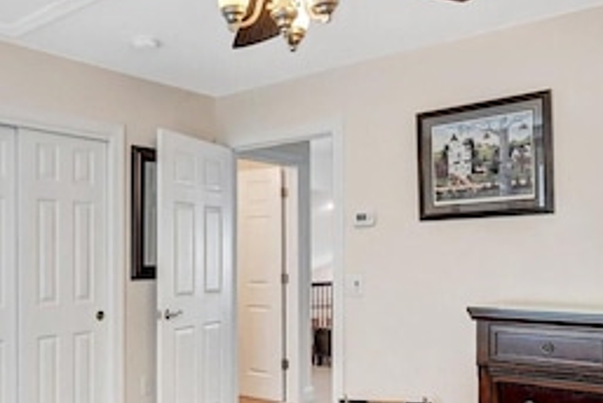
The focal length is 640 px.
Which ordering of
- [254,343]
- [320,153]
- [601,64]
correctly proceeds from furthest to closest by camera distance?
[320,153]
[254,343]
[601,64]

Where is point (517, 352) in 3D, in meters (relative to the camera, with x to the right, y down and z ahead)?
(0.87, 0.65, 2.84)

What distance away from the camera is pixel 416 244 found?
11.8 ft

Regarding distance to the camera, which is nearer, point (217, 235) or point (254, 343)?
point (217, 235)

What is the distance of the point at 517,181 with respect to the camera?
3.36m

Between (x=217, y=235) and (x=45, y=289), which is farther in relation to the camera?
(x=217, y=235)

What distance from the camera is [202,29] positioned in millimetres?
3215

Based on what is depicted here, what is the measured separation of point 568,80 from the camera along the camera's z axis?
3289 mm

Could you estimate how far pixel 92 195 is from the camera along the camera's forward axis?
12.0 ft

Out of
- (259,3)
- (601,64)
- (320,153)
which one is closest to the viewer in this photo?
(259,3)

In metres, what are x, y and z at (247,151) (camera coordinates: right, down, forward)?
(-0.42, -0.35, 4.57)

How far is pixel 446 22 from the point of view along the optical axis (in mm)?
3348

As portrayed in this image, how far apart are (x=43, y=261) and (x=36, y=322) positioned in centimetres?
34

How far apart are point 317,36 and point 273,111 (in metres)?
0.89

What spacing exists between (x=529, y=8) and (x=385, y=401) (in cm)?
205

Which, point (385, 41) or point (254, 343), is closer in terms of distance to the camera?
point (385, 41)

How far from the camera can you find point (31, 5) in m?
2.79

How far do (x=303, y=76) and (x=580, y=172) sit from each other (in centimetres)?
166

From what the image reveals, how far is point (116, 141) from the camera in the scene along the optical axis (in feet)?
12.3

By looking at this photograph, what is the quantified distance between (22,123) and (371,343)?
228cm

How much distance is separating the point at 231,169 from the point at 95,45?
1372mm

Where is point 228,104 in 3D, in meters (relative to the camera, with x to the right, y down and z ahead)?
(-0.54, -0.66, 4.47)

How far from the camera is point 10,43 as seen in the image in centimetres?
322
